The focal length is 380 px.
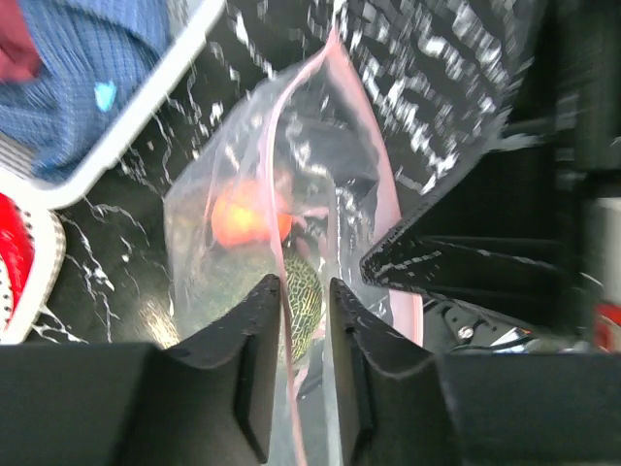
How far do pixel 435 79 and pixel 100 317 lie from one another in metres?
0.48

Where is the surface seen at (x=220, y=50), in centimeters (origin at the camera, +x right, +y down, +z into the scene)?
(-10.4, -21.2, 42.9)

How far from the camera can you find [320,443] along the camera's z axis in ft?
1.44

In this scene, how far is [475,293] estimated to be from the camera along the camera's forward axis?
13.3 centimetres

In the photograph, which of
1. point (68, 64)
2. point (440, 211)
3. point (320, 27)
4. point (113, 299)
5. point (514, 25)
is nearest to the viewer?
point (440, 211)

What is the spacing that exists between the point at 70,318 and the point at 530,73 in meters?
0.46

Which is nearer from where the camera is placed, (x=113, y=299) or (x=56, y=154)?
(x=56, y=154)

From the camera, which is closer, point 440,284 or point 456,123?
point 440,284

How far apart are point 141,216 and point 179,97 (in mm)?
140

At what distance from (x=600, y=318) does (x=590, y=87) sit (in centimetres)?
5.7

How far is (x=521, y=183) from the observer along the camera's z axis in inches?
4.20

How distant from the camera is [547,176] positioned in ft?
0.33

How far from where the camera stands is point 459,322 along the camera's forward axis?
463 mm

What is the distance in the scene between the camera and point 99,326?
40.5 cm

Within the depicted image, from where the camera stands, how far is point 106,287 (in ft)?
1.33

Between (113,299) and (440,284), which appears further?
(113,299)

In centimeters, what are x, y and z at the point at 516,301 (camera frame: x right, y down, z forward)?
(6.7, 2.1, 12.2)

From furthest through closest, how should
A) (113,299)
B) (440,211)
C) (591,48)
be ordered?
(113,299) → (440,211) → (591,48)

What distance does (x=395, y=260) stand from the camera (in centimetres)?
15.1

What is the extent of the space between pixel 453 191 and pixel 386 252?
0.04 meters

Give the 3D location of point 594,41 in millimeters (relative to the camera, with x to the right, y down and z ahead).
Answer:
(60, -41, 79)

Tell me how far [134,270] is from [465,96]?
0.45m

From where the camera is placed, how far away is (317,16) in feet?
1.47
